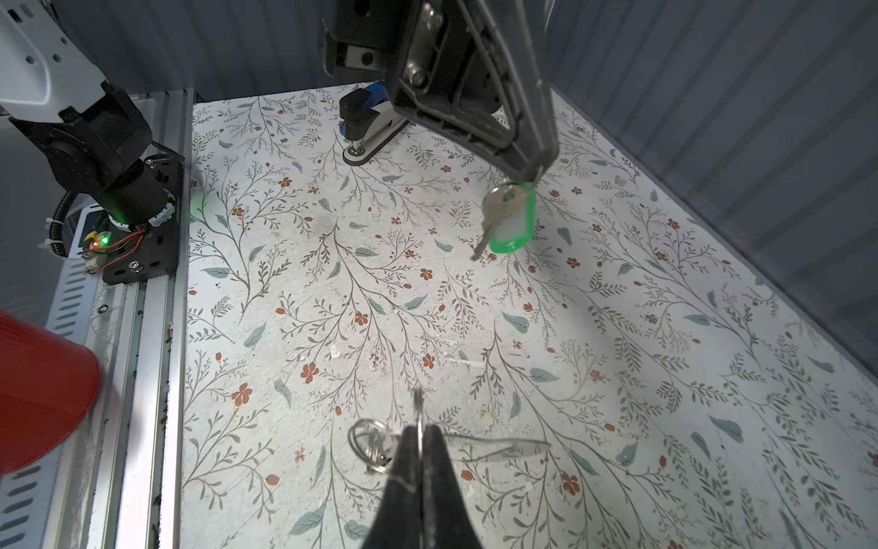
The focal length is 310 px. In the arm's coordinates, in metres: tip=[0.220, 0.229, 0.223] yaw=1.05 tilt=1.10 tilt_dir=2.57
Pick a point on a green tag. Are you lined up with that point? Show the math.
Green tag: at (513, 223)
Spot straight below the gripper: (398, 486)
Gap right in the image: about 0.037 m
Gap up in the image: about 0.071 m
Image right, in the arm's axes = (cos(yaw), sin(yaw)) = (cos(1.05), sin(1.05)) = (0.498, 0.867)
Image up, in the arm's axes = (-sin(yaw), cos(yaw)) = (-0.867, 0.498)
Move = gap right * image right + gap up * image up = 0.037 * (0.498, 0.867) + 0.071 * (-0.867, 0.498) = (-0.043, 0.067) m
Target = tip + move = (0.220, 0.229) + (-0.043, 0.067) = (0.177, 0.296) m
Length of the move = sqrt((-0.043)^2 + 0.067^2) = 0.080 m
Lined up (within 0.02 m)? 0.080 >= 0.02, so no
